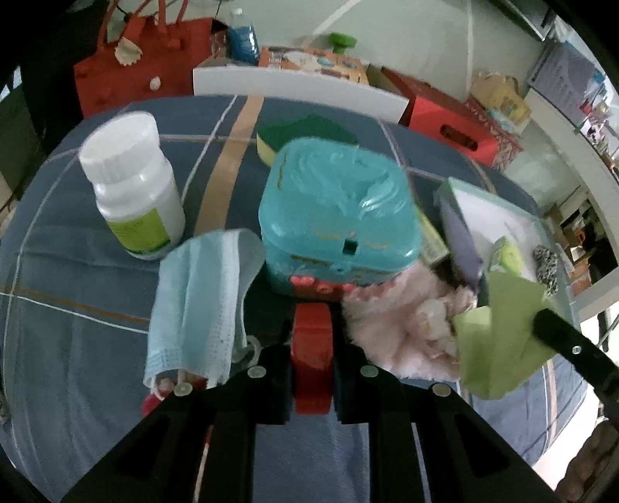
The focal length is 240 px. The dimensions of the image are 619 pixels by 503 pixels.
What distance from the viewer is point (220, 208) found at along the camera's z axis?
19.0 cm

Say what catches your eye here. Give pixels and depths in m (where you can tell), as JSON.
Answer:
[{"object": "pale blue face mask", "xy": [201, 306], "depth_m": 0.117}, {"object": "blue plaid cloth", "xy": [77, 310]}, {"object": "green-and-yellow sponge", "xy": [306, 132], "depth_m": 0.221}, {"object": "light green cloth", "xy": [499, 341]}, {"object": "teal plastic box", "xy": [339, 217], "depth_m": 0.103}, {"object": "white bottle", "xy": [134, 186], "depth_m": 0.101}]

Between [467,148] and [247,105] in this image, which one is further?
[467,148]

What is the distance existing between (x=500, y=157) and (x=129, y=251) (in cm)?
97.0

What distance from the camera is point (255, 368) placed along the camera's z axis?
0.270ft

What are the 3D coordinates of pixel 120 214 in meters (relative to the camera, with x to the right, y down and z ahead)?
(-0.112, -0.031, 0.108)

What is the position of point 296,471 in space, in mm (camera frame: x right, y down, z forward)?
(-8, 134, 113)

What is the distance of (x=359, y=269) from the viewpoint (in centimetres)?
10.9

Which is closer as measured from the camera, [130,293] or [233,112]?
[130,293]

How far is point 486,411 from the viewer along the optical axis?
5.92 inches

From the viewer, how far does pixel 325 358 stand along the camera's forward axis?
0.09 m

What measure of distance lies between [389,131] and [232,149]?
0.26 m

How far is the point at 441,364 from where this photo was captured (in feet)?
0.50

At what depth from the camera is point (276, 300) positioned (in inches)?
6.56

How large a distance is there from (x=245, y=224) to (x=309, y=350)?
0.426 feet

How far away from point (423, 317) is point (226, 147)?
0.25m

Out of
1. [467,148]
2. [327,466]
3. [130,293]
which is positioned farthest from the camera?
[467,148]

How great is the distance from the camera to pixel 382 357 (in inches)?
5.86
